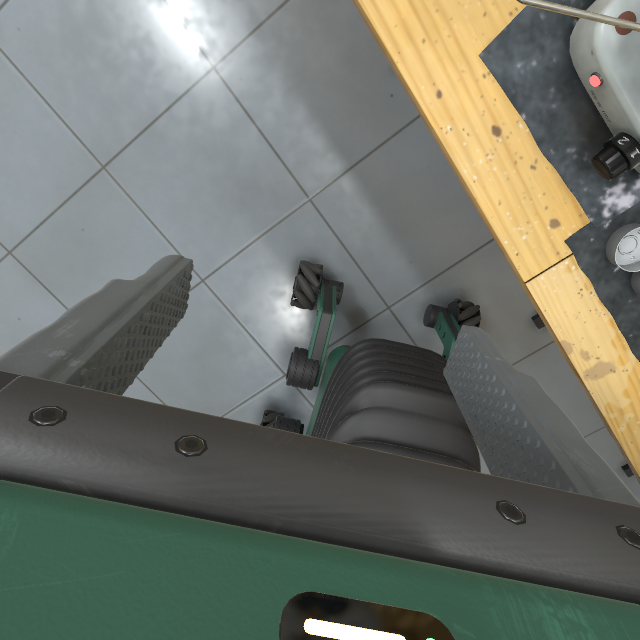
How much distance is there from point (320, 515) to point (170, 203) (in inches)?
45.80

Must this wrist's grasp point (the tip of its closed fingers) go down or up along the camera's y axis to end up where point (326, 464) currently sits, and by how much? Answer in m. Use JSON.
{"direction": "down", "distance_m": 0.023}

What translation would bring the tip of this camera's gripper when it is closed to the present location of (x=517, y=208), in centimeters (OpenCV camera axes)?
(16.4, -9.3, 19.3)

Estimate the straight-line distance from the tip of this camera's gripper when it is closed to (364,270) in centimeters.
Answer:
100.8

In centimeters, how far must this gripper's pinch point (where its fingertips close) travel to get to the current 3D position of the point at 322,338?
80.2

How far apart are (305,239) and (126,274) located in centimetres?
48.3

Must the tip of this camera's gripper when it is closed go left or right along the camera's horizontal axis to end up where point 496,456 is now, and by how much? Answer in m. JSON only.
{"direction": "right", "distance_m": 0.051}

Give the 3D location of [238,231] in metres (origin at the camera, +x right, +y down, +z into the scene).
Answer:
(-0.206, -0.224, 1.143)

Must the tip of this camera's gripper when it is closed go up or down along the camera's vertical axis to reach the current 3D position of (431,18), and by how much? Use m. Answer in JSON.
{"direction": "up", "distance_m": 0.218}

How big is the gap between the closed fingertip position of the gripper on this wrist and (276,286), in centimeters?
102.4

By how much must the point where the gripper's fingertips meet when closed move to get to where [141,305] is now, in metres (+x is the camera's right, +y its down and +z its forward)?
(-0.053, -0.004, -0.057)

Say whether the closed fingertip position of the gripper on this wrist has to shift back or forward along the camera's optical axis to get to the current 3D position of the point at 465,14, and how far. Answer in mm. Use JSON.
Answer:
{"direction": "forward", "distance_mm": 140}

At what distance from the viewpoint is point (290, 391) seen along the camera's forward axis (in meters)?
1.33

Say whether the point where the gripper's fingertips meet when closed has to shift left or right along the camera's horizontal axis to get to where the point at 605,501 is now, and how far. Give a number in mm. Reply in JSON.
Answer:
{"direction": "right", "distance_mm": 49}

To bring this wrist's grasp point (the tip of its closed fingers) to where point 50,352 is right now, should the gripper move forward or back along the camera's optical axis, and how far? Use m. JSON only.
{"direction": "back", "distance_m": 0.089}

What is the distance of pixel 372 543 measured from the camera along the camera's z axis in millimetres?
59

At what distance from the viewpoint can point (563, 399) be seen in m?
1.33

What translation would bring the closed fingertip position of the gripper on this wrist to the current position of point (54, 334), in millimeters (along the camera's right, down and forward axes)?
(-63, 4, -82)

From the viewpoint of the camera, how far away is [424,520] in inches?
2.54

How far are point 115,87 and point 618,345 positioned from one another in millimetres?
1098
